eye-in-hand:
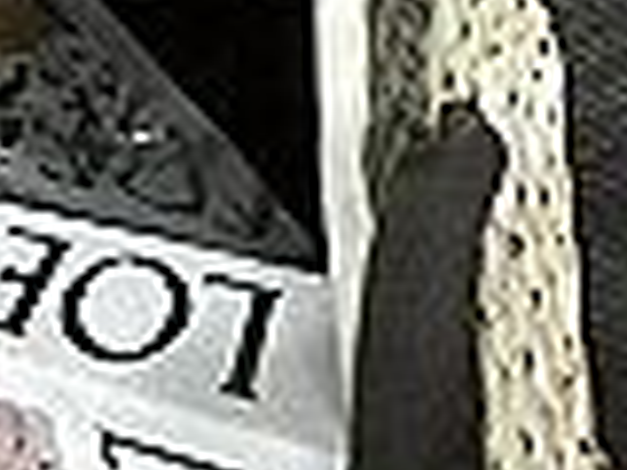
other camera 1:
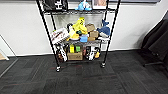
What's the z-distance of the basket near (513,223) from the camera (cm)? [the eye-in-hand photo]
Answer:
19.6 cm
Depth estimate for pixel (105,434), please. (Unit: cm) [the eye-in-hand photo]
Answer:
14.6 cm
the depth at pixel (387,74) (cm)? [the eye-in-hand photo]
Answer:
13.0 cm
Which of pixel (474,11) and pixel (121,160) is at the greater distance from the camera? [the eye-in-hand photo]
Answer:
Pixel (474,11)
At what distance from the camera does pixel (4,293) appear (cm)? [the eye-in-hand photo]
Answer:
14.6 cm
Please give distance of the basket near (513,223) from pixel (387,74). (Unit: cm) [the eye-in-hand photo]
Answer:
8.1 cm
